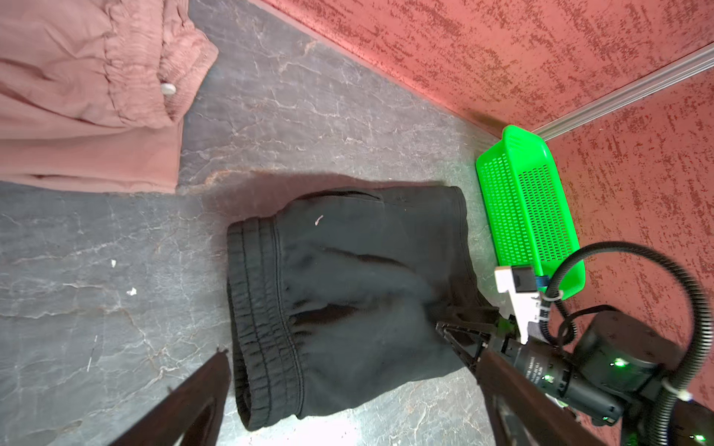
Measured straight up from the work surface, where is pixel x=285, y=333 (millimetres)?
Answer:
39
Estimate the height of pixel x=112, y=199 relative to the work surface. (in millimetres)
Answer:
0
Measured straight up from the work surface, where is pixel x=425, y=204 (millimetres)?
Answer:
28
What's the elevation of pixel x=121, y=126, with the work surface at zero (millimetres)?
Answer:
18
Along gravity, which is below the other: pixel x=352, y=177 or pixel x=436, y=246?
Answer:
pixel x=352, y=177
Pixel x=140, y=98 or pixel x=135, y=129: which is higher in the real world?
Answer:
pixel x=140, y=98
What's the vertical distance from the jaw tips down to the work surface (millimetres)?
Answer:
223
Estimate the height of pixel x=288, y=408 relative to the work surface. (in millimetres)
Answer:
44
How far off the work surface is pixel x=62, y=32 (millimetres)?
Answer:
36
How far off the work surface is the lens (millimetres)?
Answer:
311
